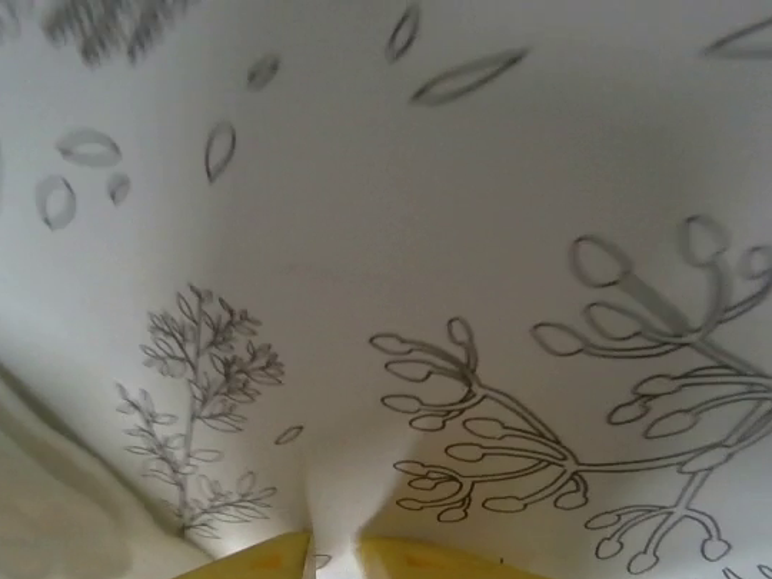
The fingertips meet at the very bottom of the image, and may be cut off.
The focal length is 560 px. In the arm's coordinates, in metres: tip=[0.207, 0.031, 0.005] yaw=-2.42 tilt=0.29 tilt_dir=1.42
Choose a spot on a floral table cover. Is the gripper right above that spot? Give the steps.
Floral table cover: at (453, 216)
Where the gripper would land: (350, 555)
Offset right in the image ≈ 0.011 m
Offset up in the image ≈ 0.062 m
Image right, in the arm's axes = (cos(yaw), sin(yaw)) = (cos(-2.42), sin(-2.42)) = (-0.751, -0.661)
Image up, in the arm's axes = (-sin(yaw), cos(yaw)) = (0.661, -0.751)
Move = offset right × image right + offset up × image up = 0.011 × (-0.751, -0.661) + 0.062 × (0.661, -0.751) = (0.033, -0.054) m
Goal = tip + move = (0.207, 0.031) + (0.033, -0.054) = (0.240, -0.023) m
Length of the move = √(0.033² + (-0.054)²) = 0.063 m
Lined up (within 0.02 m)? 0.063 ≥ 0.02, so no
